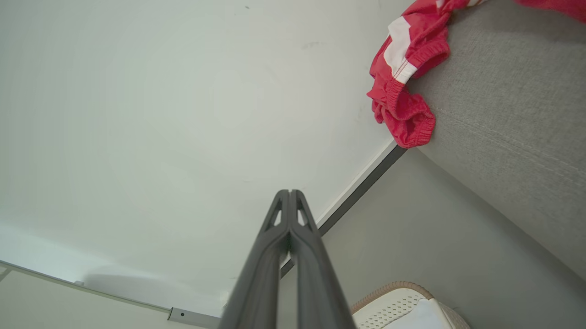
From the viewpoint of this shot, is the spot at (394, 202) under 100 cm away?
Yes
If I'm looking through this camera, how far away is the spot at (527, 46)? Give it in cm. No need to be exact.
18 cm
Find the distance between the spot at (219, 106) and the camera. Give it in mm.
606 mm
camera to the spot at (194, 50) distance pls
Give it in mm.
530 mm
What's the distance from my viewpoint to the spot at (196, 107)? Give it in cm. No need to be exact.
60 cm
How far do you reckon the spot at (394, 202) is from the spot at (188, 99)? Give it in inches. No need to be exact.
26 in
